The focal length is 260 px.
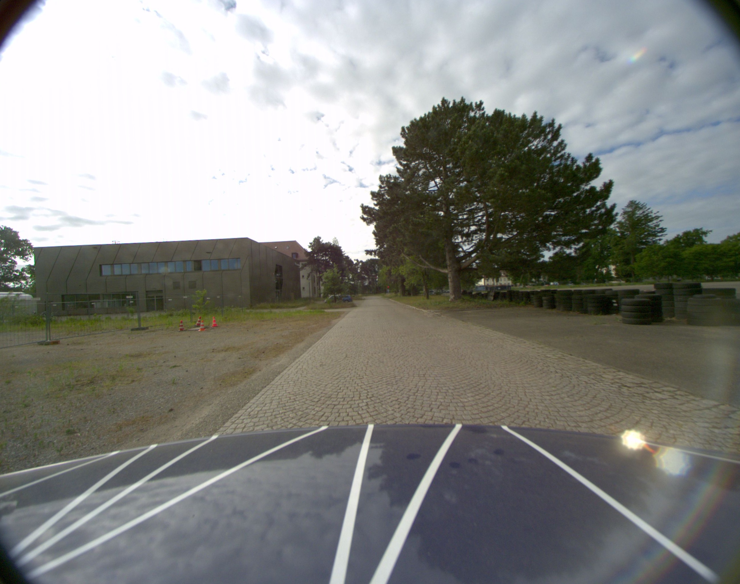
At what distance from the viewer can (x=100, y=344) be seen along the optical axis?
10364 mm

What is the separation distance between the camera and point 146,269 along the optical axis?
38002 millimetres

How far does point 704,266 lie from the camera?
7294 cm

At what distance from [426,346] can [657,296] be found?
9.41 m

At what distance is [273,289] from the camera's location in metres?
45.4

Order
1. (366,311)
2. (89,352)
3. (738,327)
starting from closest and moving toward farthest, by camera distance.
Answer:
(738,327) → (89,352) → (366,311)

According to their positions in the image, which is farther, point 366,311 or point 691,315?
point 366,311

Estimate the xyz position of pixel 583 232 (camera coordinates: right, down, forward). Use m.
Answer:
(13.00, -3.83, 15.95)

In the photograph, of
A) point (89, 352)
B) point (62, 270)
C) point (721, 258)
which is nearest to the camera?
point (89, 352)

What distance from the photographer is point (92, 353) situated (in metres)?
8.73

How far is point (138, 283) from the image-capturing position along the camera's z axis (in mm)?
36790

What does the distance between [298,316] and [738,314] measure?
20.8 m

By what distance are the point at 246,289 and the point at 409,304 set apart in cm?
2334

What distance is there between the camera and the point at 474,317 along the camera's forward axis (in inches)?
548

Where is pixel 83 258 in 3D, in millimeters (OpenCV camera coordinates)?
(-40640, -5109, 36724)

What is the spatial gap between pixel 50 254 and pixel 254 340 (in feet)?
161

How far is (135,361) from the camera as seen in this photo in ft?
24.6

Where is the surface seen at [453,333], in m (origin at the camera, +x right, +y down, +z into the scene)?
(3.08, 1.44, 9.75)

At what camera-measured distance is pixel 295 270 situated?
59711 mm

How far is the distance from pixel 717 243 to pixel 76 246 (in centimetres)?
14693

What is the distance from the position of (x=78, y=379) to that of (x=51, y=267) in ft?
164

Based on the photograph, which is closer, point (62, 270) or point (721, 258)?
point (62, 270)

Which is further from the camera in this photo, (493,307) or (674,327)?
(493,307)
